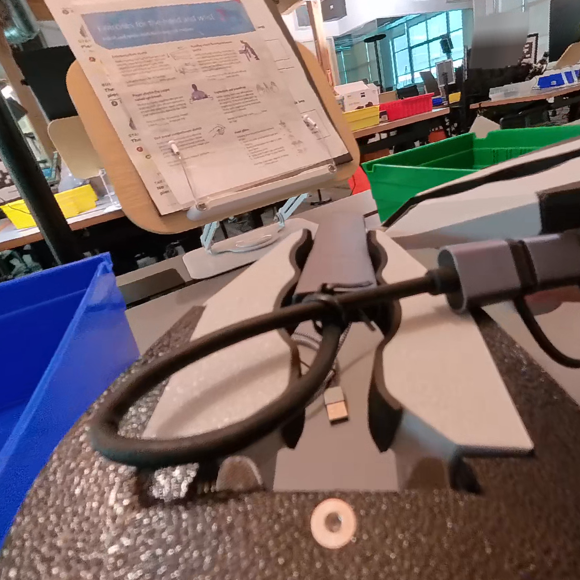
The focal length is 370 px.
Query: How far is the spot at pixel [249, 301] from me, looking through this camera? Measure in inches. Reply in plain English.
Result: In this image, the depth of the spot at pixel [249, 301] is roughly 3.9 inches.
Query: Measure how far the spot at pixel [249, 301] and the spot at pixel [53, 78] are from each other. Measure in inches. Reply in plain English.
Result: In the real scene, the spot at pixel [249, 301] and the spot at pixel [53, 78] are separated by 65.8 inches, point to point.
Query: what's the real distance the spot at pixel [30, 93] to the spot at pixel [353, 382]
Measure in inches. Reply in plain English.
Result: The spot at pixel [30, 93] and the spot at pixel [353, 382] are 261.5 inches apart.
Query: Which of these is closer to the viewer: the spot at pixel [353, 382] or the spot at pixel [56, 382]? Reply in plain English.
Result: Between the spot at pixel [56, 382] and the spot at pixel [353, 382], the nearer to the camera turns out to be the spot at pixel [56, 382].
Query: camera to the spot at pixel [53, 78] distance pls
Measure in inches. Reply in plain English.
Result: The distance from the camera to the spot at pixel [53, 78] comes out to 53.7 inches.
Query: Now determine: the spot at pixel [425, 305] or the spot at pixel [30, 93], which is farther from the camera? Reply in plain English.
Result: For the spot at pixel [425, 305] versus the spot at pixel [30, 93], the deeper object is the spot at pixel [30, 93].
